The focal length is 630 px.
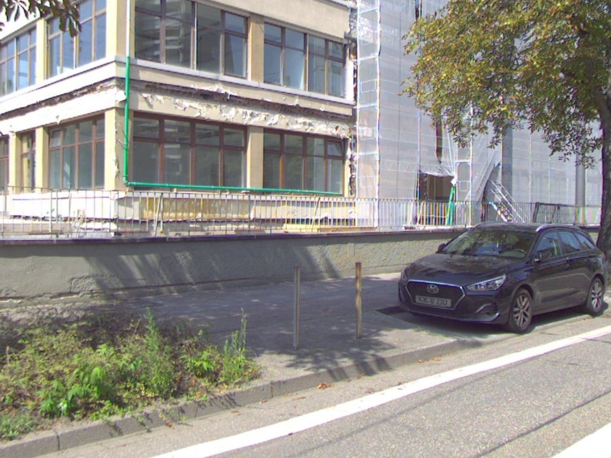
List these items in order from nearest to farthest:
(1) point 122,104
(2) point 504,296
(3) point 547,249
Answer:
(2) point 504,296, (3) point 547,249, (1) point 122,104

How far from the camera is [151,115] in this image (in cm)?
2089

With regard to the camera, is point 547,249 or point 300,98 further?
point 300,98

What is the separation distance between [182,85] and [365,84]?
29.9 ft

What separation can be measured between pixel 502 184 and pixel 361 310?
83.7ft

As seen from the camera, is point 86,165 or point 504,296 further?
point 86,165

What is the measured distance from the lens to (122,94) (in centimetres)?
1969

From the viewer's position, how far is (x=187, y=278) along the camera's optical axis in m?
10.9

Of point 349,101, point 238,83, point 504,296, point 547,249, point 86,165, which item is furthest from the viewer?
point 349,101

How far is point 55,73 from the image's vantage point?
79.0 ft

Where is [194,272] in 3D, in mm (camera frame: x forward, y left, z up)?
(11011, 1970, -745)

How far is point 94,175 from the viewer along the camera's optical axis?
2570 centimetres

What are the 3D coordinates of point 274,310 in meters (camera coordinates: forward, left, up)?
(9.28, 0.46, -1.15)

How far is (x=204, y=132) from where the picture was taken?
1011 inches

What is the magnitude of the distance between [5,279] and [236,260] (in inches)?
169

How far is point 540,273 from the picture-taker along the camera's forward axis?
9.50 metres

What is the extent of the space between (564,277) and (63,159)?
1883 cm

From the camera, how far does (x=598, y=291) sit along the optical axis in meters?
11.2

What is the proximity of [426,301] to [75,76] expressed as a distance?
16983 mm

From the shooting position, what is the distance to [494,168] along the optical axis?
107 feet

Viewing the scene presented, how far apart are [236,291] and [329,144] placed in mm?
17271

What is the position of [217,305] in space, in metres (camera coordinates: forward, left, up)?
(9.51, 1.35, -1.12)

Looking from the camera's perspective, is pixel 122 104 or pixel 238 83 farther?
pixel 238 83
